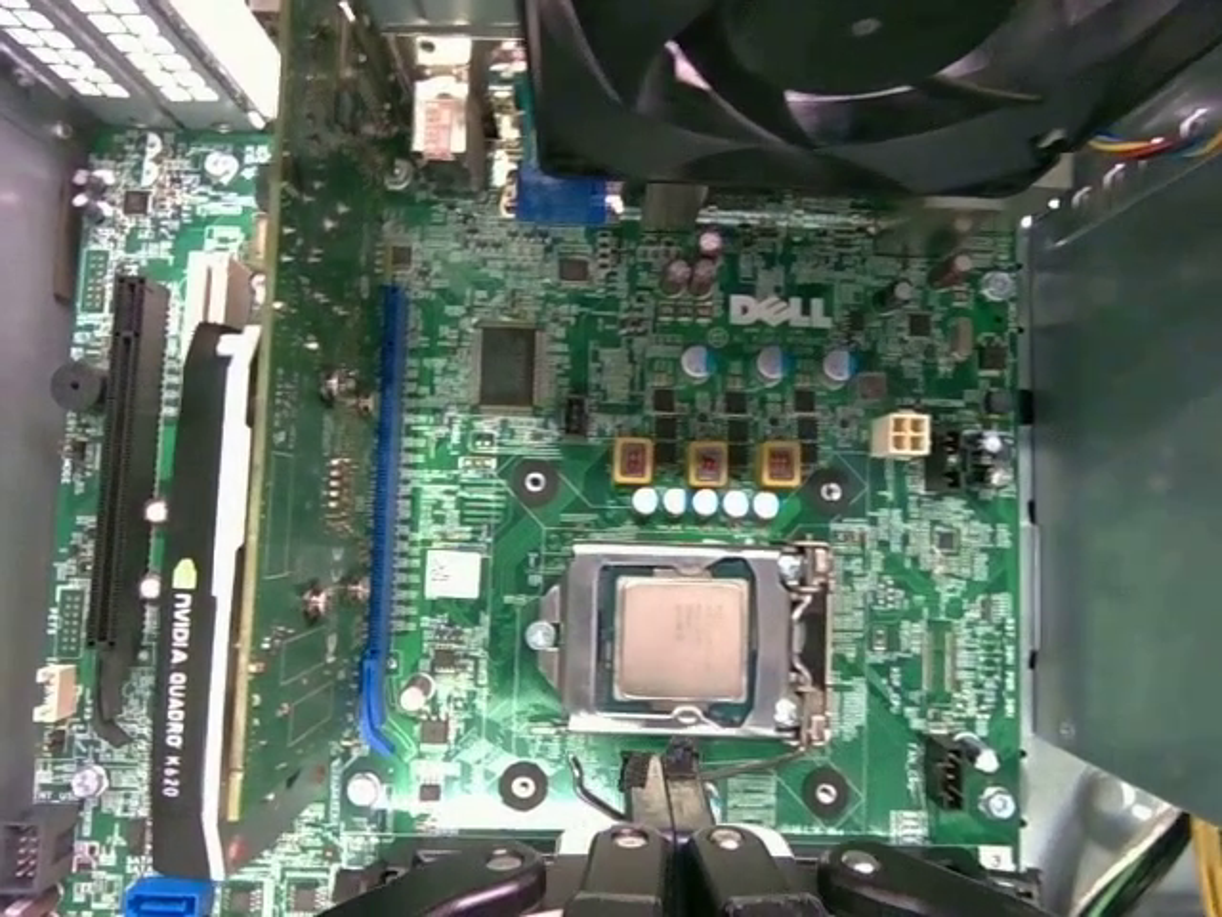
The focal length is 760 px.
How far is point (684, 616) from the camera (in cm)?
18.4
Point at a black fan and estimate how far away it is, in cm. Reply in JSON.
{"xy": [860, 86], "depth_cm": 11.3}
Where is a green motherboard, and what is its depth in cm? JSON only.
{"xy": [575, 344], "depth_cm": 19.4}
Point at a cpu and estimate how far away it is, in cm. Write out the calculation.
Pixel: (682, 640)
Endpoints: (614, 636), (748, 641)
Size in the image = √((748 - 614)² + (641 - 636)²) = 134 px
Actual size ≈ 3.3 cm
Depth = focal length · actual size / size in the image = 760 · 3.3 / 134 = 18.7 cm
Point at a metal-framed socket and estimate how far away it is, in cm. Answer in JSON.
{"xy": [802, 640], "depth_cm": 18.8}
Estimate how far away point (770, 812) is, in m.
0.19
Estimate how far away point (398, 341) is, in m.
0.18
